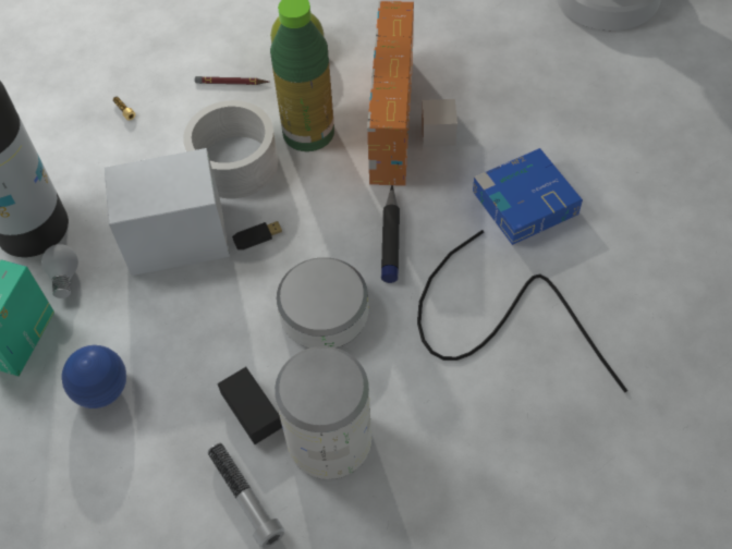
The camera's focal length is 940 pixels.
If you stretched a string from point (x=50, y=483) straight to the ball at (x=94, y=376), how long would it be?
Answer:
102 mm
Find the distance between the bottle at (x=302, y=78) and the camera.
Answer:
913 mm
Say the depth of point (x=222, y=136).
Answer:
1014 mm
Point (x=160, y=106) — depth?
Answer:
1047 mm
